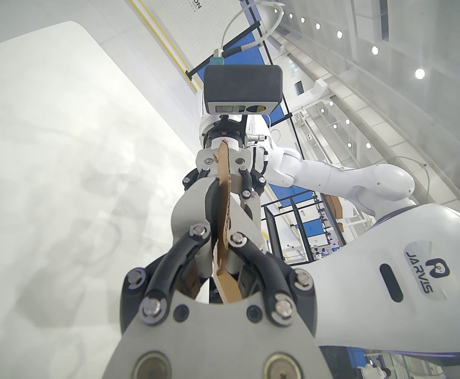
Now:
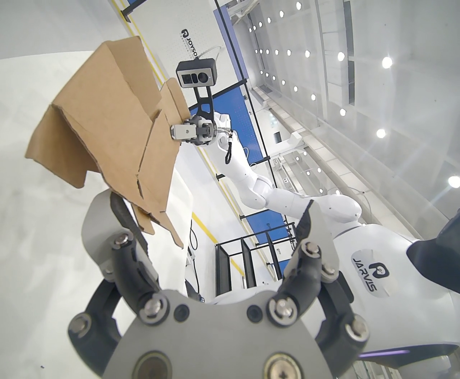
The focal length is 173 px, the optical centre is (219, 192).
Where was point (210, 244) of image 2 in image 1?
hidden
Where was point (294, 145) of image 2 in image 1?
[319, 95]
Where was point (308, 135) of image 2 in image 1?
[335, 81]
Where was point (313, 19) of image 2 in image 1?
out of view
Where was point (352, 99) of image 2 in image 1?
[385, 34]
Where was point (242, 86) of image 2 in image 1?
[255, 31]
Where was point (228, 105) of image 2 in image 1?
[238, 57]
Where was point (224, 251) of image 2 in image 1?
hidden
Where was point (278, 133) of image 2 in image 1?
[299, 83]
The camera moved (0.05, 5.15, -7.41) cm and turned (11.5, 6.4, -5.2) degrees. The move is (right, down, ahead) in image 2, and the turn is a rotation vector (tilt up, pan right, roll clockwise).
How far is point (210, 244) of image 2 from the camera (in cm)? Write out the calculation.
Match in image 1: hidden, so can't triangulate
Estimated depth ~ 223.6 cm
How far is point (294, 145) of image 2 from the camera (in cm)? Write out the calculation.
Match in image 1: (319, 95)
Lens distortion: small
With the camera's turn undone = (319, 95) rotated by (-11.5, -6.4, 5.2) degrees = (294, 147)
Parallax in y = 147 - 145 = 2 px, too small to triangulate
Estimated depth ~ 572.2 cm
